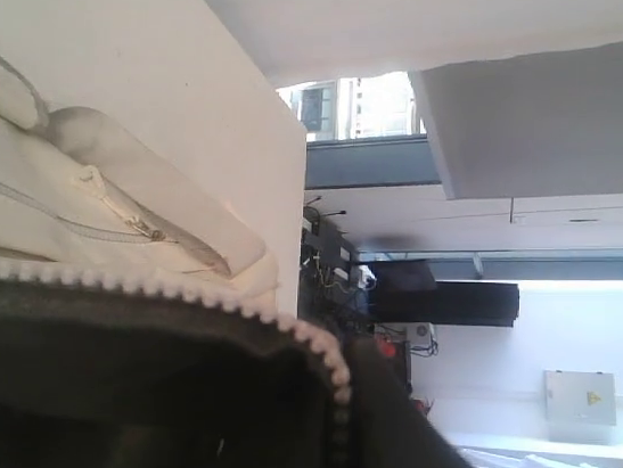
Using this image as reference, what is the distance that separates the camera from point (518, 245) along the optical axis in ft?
11.689

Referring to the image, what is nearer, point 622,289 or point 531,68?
point 531,68

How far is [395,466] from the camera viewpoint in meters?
0.072

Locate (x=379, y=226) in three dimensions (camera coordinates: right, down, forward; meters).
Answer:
(0.384, -0.045, 3.130)

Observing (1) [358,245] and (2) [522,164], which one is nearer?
(2) [522,164]

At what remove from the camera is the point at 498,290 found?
167.90 inches

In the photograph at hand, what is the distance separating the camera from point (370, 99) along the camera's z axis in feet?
8.520

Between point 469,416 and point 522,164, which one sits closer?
point 522,164

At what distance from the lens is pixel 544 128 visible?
172.2 cm

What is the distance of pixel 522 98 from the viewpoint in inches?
61.57

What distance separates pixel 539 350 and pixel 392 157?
258.9 centimetres

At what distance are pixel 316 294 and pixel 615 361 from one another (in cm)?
240.5

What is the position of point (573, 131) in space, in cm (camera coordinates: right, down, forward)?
(81.9, -32.1, 173.1)

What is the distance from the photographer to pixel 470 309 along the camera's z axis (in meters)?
4.339

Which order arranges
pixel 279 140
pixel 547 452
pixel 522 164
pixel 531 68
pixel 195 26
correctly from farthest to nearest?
1. pixel 547 452
2. pixel 522 164
3. pixel 531 68
4. pixel 279 140
5. pixel 195 26

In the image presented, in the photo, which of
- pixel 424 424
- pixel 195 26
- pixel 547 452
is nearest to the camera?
pixel 424 424

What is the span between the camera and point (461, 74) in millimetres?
1472

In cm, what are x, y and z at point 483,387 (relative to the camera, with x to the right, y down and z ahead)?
(135.3, 120.8, 441.6)

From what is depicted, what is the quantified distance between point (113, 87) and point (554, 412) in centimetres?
444.1

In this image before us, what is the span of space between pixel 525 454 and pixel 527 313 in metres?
1.210

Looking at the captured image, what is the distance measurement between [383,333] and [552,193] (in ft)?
7.921

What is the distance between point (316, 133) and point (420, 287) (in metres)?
1.703

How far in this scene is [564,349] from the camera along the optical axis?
4.204 m
